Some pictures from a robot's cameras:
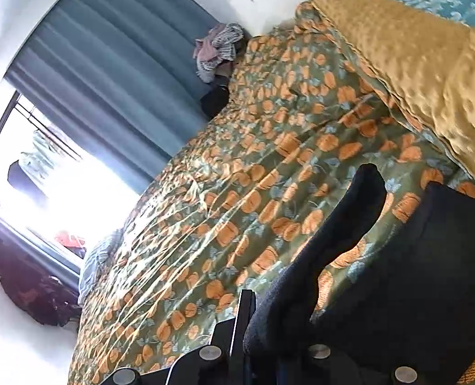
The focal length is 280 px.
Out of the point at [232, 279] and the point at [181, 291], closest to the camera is the point at [232, 279].
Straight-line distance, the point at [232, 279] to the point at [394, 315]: 305 mm.
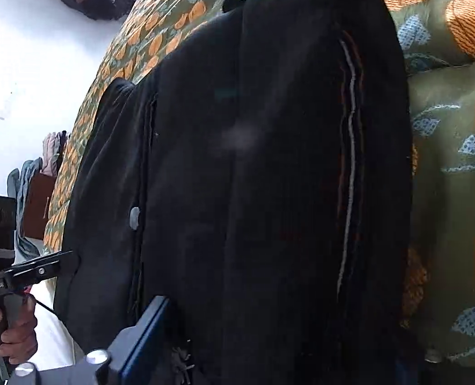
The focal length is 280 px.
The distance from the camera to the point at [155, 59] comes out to 374 mm.
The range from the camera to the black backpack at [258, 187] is 71 mm.
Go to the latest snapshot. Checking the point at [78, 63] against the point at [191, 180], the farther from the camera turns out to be the point at [78, 63].
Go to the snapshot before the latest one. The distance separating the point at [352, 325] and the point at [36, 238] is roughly 3275 mm.
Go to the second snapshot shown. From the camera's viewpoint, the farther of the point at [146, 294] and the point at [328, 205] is the point at [146, 294].
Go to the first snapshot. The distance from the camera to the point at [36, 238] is 2479 mm.
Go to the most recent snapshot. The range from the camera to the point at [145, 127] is 140 mm.
